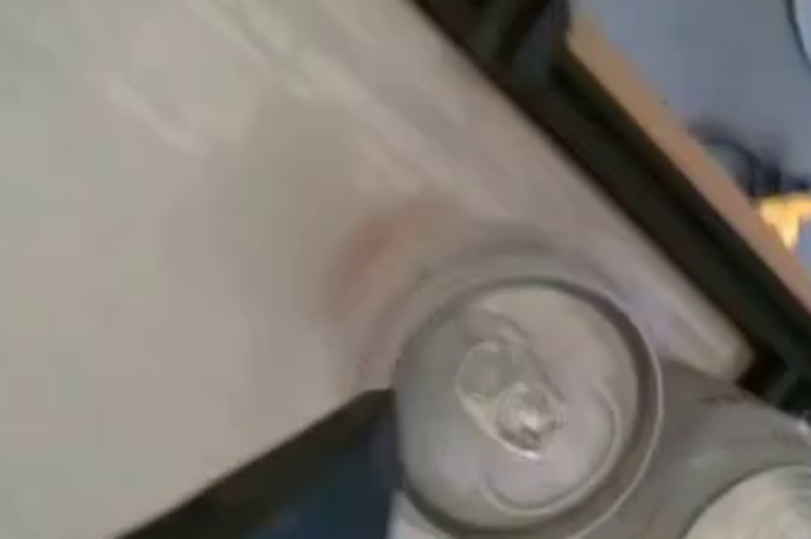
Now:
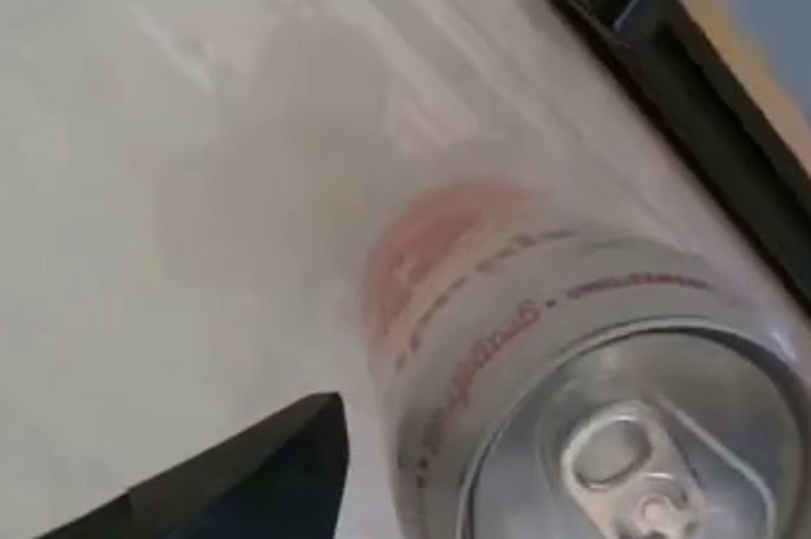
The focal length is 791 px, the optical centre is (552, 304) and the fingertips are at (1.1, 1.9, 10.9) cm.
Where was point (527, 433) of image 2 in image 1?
[427, 363]
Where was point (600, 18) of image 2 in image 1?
[504, 69]
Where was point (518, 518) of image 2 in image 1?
[428, 426]
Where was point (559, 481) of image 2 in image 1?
[453, 396]
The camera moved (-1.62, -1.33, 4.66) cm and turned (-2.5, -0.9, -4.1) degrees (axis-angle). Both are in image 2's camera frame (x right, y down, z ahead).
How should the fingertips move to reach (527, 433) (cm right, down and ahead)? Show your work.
Match in image 1: (427, 363)
Lens distortion: small
With the camera's turn undone = (427, 363) rotated by (2.5, 0.9, 4.1) degrees = (437, 320)
Disparity in y = 320 - 433 = -113 px
Pixels from centre = 320 - 304 = 16 px
Depth = (focal length * move down - pixels from centre * move ahead) / disparity = (791 * (-1.33) - 16 * 4.66) / (-113) = (-1052.03 - 74.56) / (-113) = -1126.59 / (-113) = 10.0 cm
Right of the camera = (x - centre x) * depth / focal length = (527 - 552) * 10.0 / 791 = -0.3 cm
Down from the camera = (y - centre y) * depth / focal length = (433 - 304) * 10.0 / 791 = 1.6 cm
From the fingertips = (right, down, depth) - fingertips = (-0.3, 1.6, 10.0) - (1.1, 1.9, 10.9) = (-1.4, -0.3, -0.9) cm
If I closed now, would that point be between the fingertips? yes
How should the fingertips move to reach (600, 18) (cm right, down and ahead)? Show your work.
Match in image 1: (504, 69)
Lens distortion: small
With the camera's turn undone = (504, 69) rotated by (2.5, 0.9, 4.1) degrees = (534, 29)
Disparity in x = 534 - 600 = -66 px
Pixels from centre = 534 - 552 = -18 px
Depth = (focal length * move right - pixels from centre * move ahead) / disparity = (791 * (-1.62) - (-18) * 4.66) / (-66) = (-1281.42 - (-83.88)) / (-66) = -1197.54 / (-66) = 18.1 cm
Right of the camera = (x - centre x) * depth / focal length = (600 - 552) * 18.1 / 791 = 1.1 cm
Down from the camera = (y - centre y) * depth / focal length = (18 - 304) * 18.1 / 791 = -6.5 cm
From the fingertips = (right, down, depth) - fingertips = (1.1, -6.5, 18.1) - (1.1, 1.9, 10.9) = (0.0, -8.4, 7.2) cm
If I closed now, would that point be between the fingertips? no
